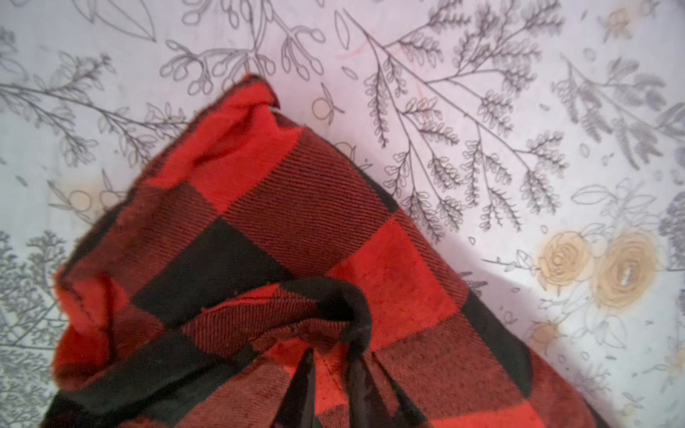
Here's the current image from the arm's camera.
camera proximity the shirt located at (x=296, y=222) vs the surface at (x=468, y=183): shirt located at (x=296, y=222)
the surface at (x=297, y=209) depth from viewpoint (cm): 7.7
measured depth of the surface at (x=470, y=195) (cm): 10.1
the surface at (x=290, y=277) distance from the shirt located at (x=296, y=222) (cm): 1.9
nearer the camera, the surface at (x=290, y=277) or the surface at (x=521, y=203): surface at (x=290, y=277)
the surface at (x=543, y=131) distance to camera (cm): 10.1
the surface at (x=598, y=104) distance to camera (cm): 10.3
